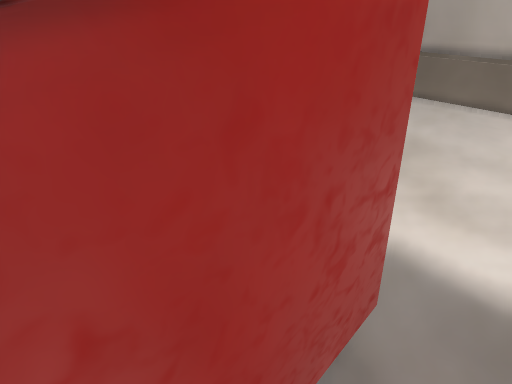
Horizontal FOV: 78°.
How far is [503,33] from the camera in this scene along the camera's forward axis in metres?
1.155

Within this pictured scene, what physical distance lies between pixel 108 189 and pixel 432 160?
1.132 metres

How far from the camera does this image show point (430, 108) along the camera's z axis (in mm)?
1335

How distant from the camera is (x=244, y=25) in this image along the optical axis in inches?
6.20

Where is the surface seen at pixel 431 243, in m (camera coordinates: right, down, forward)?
(0.441, 0.129, 0.797)

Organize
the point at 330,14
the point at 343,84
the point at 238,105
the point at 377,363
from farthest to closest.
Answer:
the point at 377,363 → the point at 343,84 → the point at 330,14 → the point at 238,105

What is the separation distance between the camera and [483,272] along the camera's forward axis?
2.345 ft

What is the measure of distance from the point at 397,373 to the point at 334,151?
0.522m

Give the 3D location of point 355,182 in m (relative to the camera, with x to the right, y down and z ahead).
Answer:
(0.100, -0.010, 0.318)

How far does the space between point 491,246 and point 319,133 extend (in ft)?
2.493

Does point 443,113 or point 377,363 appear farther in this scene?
point 443,113

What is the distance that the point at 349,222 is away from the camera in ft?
1.134

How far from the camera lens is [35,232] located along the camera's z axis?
0.412ft

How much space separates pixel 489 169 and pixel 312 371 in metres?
0.893

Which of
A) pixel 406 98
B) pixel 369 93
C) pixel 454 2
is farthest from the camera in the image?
pixel 454 2

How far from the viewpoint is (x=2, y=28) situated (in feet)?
0.319

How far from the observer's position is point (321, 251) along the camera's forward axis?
323 millimetres

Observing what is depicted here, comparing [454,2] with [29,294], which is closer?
[29,294]

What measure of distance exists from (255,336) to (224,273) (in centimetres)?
10.5

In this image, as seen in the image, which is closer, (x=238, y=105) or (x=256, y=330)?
(x=238, y=105)

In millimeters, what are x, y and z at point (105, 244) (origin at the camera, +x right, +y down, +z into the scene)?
(-71, 25, 149)

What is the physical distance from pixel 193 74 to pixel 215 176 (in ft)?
0.189

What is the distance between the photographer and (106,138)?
13.1cm
